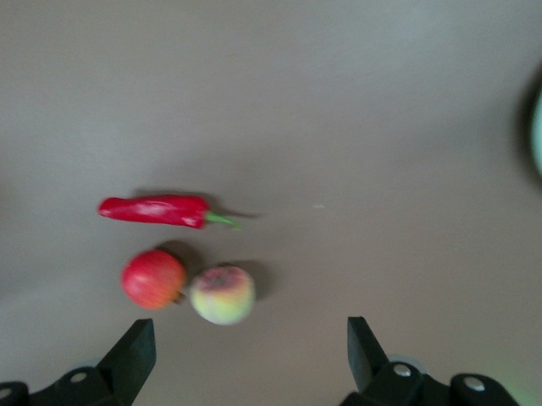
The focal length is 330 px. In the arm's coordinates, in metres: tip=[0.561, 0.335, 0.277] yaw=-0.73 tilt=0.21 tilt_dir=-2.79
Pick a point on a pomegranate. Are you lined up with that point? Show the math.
Pomegranate: pixel (153, 279)
Spot straight below the gripper: (283, 187)
Gap right in the image ≈ -0.158 m
Gap up in the image ≈ -0.102 m
Image right, in the arm's axes = (cos(yaw), sin(yaw)) = (cos(-0.73), sin(-0.73)) = (0.745, -0.667)
Image up, in the arm's axes = (-sin(yaw), cos(yaw)) = (0.667, 0.745)
Move = gap right * image right + gap up * image up = -0.158 * (0.745, -0.667) + (-0.102) * (0.667, 0.745) = (-0.186, 0.029) m
New position = tip + move = (0.561, 0.335) + (-0.186, 0.029) = (0.375, 0.364) m
Length of the move = sqrt((-0.186)^2 + 0.029^2) = 0.188 m
Lined up (within 0.02 m)? 0.188 >= 0.02, so no
